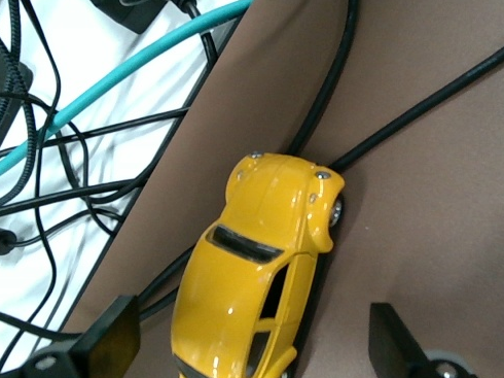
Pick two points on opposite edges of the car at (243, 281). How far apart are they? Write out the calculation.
Actual size ≈ 4.8 cm
Edges: (188, 263), (307, 303)
Size in the image = √((307 - 188)² + (303 - 263)²) = 126 px
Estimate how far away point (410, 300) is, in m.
0.147
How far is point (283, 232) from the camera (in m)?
0.145
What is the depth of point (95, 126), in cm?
27.3
